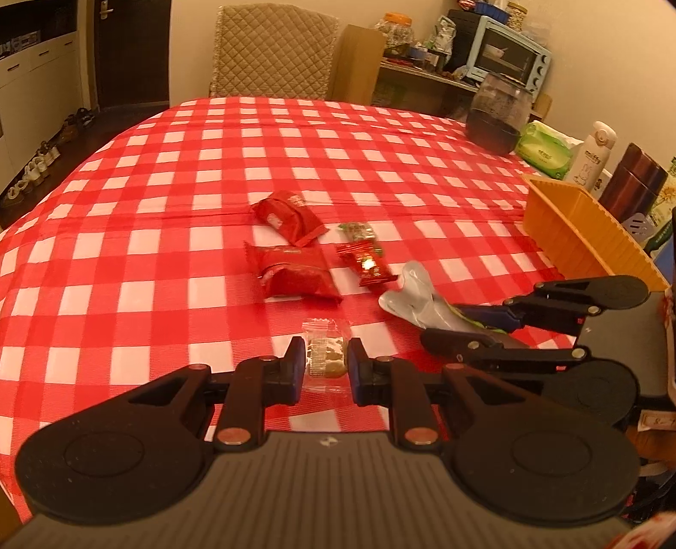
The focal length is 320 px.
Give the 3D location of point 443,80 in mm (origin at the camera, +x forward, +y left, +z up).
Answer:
(959, -389, 698)

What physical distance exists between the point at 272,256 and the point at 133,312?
0.109 metres

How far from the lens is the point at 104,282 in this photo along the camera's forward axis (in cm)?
19.8

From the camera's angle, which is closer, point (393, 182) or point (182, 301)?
point (182, 301)

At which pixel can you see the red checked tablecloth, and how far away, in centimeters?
[164, 236], 24.2 centimeters

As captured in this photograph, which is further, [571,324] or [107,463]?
[571,324]

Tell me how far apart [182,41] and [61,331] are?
130.8cm

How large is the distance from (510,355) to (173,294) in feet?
0.718

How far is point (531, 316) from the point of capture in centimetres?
17.7

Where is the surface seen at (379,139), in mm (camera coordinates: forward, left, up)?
(463, -65, 208)

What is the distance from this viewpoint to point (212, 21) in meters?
0.893

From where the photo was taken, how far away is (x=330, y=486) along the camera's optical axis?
4.7 cm

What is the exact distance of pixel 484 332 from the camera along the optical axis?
0.597ft

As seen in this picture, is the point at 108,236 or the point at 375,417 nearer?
the point at 375,417

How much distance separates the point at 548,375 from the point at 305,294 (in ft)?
0.538

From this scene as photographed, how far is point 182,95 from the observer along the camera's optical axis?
1.091m

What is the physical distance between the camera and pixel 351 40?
3.358 ft

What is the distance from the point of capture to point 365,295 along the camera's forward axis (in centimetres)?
24.6

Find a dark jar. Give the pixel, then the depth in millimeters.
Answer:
[497, 116], 519 millimeters

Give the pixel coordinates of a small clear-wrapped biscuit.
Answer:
(325, 358)

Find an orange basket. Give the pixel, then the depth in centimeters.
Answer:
[585, 227], 40.9 centimeters
